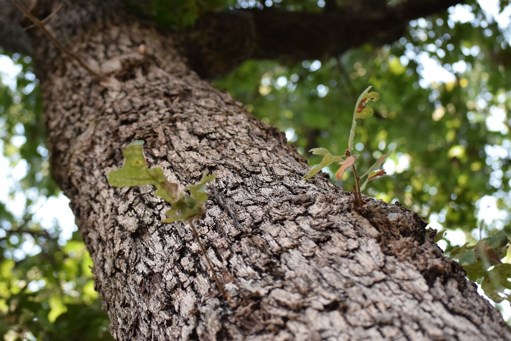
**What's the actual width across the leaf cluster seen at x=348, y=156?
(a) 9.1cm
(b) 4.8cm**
(b)

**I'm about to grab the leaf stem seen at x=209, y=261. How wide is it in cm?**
0.2cm

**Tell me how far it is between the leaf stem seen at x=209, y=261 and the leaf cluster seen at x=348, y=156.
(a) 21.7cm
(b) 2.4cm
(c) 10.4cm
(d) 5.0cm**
(c)

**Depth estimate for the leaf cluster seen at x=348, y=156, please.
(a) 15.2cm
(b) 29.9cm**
(b)

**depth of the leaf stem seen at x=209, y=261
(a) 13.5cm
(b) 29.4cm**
(b)

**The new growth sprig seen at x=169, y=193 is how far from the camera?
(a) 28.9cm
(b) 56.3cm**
(a)

